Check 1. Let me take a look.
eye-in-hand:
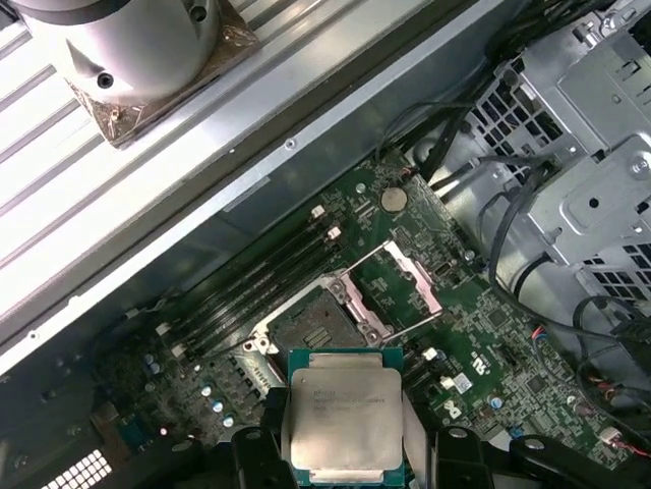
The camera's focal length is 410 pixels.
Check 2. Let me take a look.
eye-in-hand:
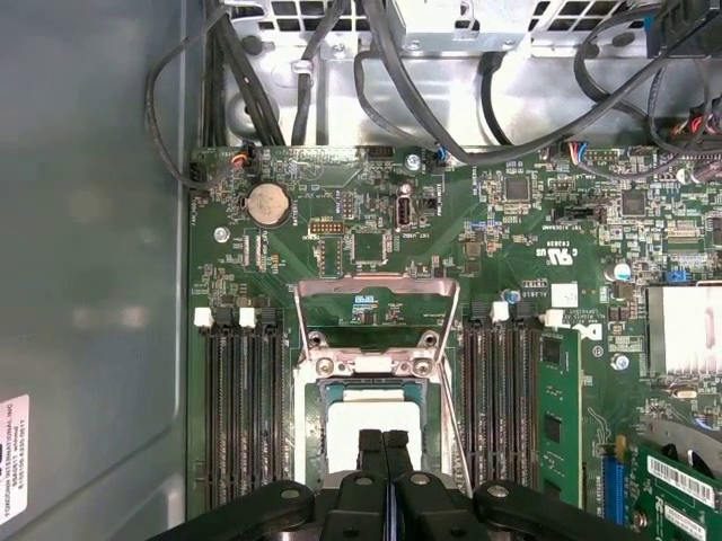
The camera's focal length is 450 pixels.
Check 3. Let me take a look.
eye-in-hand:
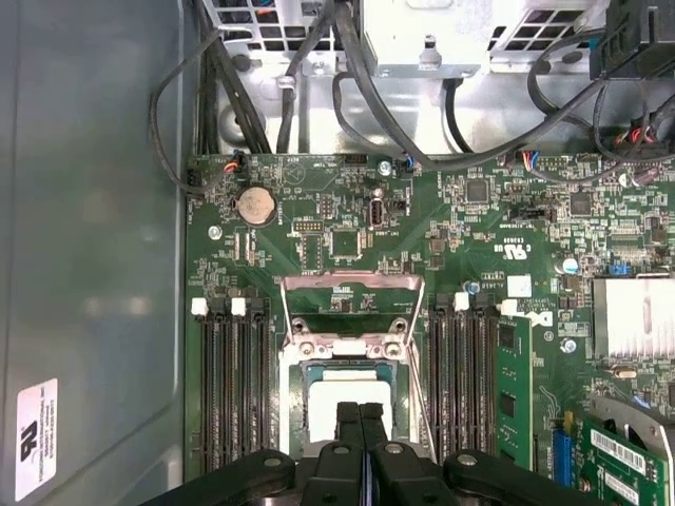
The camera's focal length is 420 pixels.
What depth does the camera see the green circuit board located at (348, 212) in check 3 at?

Approximately 23.3cm.

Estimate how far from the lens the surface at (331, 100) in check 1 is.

Approximately 17.6cm.

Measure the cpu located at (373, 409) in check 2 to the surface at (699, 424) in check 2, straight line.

Approximately 16.0cm.

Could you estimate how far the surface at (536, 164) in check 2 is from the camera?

Approximately 22.2cm.

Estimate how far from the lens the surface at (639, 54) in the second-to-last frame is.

Approximately 24.2cm.

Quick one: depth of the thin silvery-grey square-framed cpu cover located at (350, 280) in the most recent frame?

Approximately 22.1cm.

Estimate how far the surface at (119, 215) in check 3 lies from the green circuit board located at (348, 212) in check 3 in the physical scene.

Approximately 11.5cm.

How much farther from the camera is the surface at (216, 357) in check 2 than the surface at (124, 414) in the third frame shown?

4.3cm.

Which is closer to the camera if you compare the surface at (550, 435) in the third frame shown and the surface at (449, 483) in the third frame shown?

The surface at (449, 483) in the third frame shown.

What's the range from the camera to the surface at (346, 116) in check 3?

Approximately 24.9cm.

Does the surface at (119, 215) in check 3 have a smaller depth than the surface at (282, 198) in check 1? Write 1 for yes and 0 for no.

1

